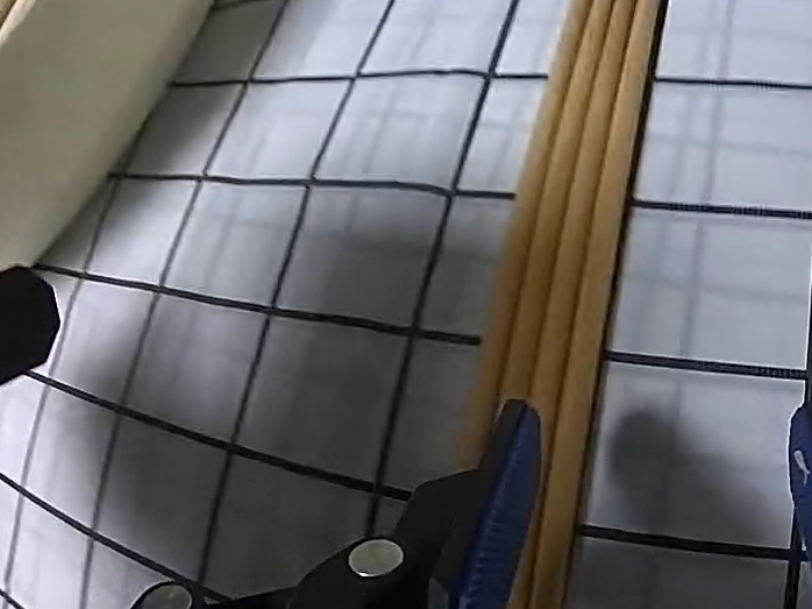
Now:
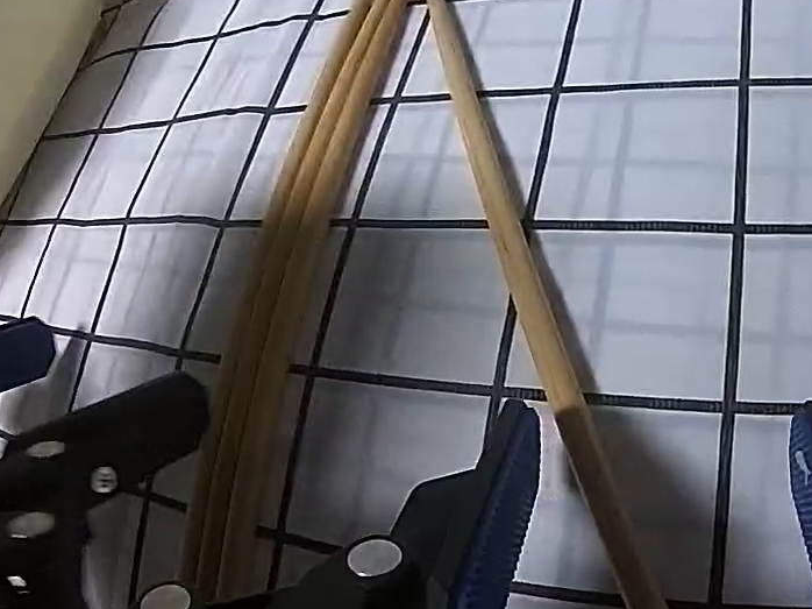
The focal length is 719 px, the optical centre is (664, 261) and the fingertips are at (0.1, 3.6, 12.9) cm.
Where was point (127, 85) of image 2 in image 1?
[280, 34]
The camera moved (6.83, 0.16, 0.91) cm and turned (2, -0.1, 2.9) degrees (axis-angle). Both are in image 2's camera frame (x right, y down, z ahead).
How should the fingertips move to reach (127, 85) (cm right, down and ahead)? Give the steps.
Same point in image 1: (280, 34)
Lens distortion: too large to triangulate
Depth by eye ~ 21.6 cm
Right of the camera ~ -21.0 cm
Down from the camera ~ -6.8 cm
Offset = (right, down, depth) - fingertips = (-21.0, -6.8, 21.6) - (0.1, 3.6, 12.9) = (-21.1, -10.4, 8.7) cm
Between the fingers? no
